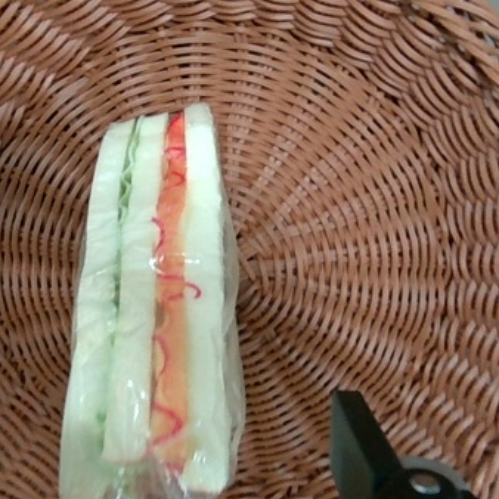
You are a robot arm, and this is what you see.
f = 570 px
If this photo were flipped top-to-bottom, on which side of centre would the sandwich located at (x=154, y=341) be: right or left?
Left

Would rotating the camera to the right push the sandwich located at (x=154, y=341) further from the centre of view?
Yes

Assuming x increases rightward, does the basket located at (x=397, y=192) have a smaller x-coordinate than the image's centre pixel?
No

